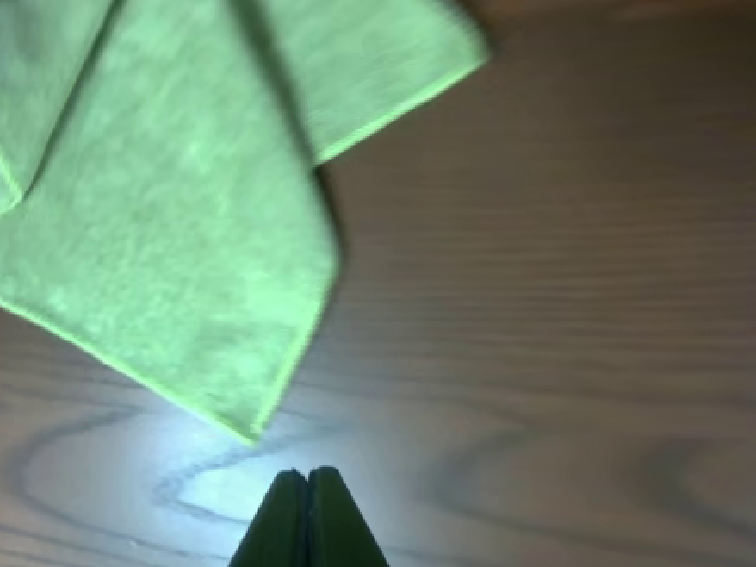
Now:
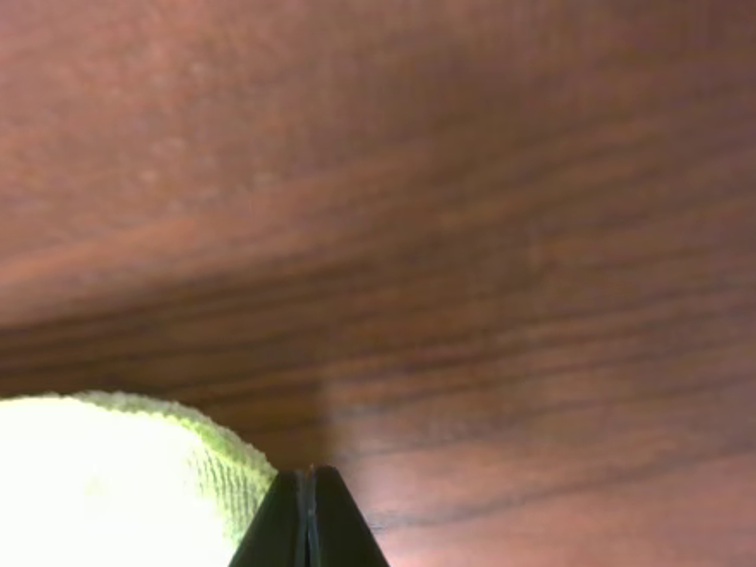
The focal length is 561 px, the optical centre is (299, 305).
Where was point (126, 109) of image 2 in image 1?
out of view
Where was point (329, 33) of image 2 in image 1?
out of view
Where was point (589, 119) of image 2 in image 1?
out of view
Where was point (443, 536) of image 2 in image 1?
out of view
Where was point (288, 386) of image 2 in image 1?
out of view
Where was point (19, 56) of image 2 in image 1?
out of view
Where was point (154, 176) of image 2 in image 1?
out of view
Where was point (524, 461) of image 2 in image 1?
out of view
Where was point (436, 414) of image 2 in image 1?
out of view
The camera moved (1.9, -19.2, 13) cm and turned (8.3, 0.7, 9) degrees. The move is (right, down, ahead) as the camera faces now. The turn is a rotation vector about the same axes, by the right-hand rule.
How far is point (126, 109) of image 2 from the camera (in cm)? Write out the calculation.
Same point in image 1: out of view, so can't triangulate
Depth ≈ 14.1 cm
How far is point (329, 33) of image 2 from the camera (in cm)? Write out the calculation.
Same point in image 1: out of view, so can't triangulate
Depth ≈ 13.3 cm
